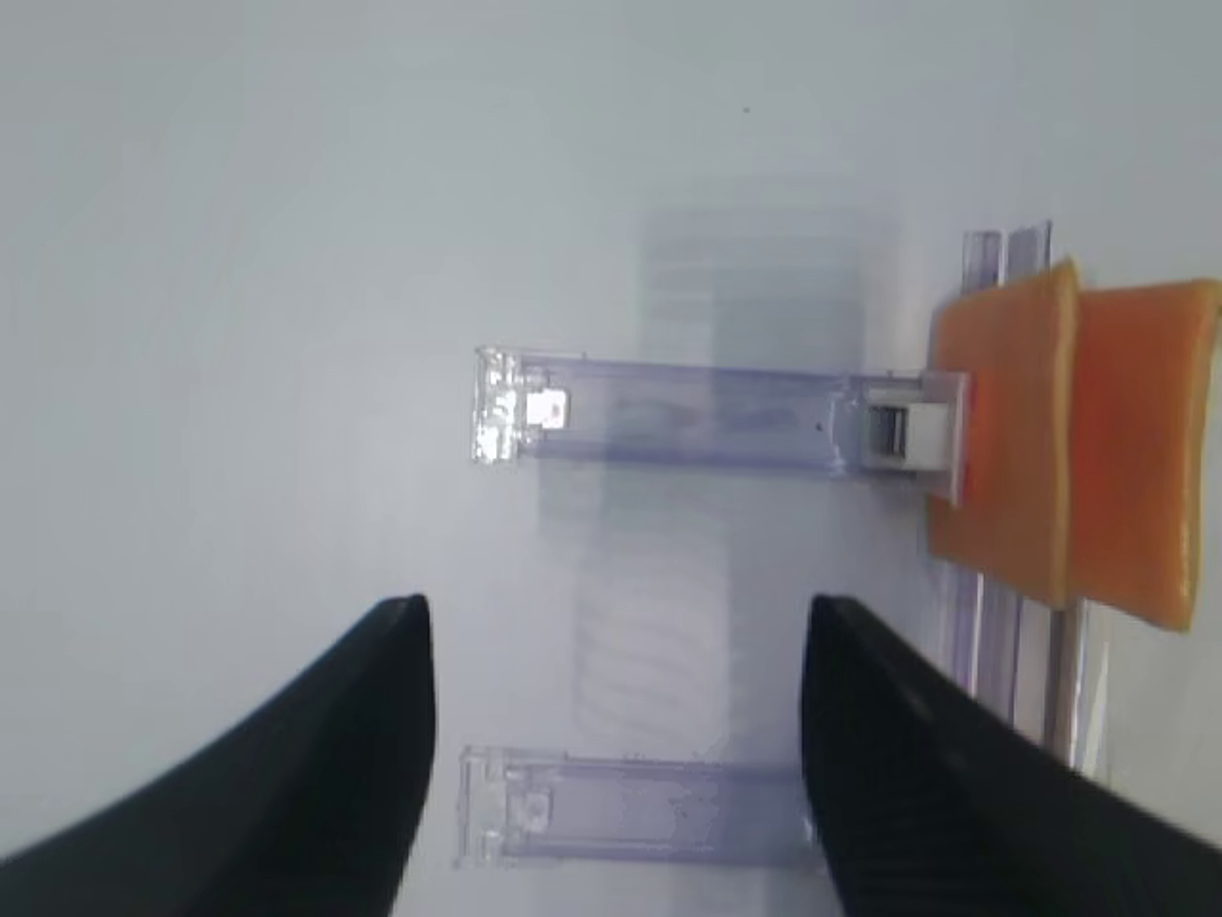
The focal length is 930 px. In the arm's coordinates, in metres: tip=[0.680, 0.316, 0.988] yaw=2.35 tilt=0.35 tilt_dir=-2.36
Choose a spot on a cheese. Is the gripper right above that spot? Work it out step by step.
Cheese: pixel (1043, 438)
Spot straight below the gripper: (612, 485)
Offset right in the picture: about 0.106 m
Offset up in the picture: about 0.020 m
Picture right, in the arm's axes = (cos(yaw), sin(yaw)) = (cos(2.35), sin(2.35)) = (-0.703, 0.711)
Picture up, in the arm's axes = (-sin(yaw), cos(yaw)) = (-0.711, -0.703)
Move = offset right * picture right + offset up * picture up = 0.106 * (-0.703, 0.711) + 0.020 * (-0.711, -0.703) = (-0.089, 0.061) m
New position = tip + move = (0.680, 0.316) + (-0.089, 0.061) = (0.591, 0.377) m
Length of the move = sqrt((-0.089)^2 + 0.061^2) = 0.108 m
Lined up (within 0.02 m)? 0.108 >= 0.02, so no
